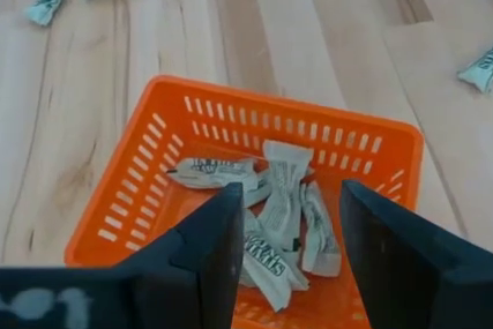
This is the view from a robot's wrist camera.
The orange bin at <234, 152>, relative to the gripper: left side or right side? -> Left
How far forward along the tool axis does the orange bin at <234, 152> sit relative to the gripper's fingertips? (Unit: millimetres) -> ~134 mm
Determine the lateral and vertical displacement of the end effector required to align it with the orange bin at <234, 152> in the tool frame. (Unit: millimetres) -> 28 mm left and 43 mm down
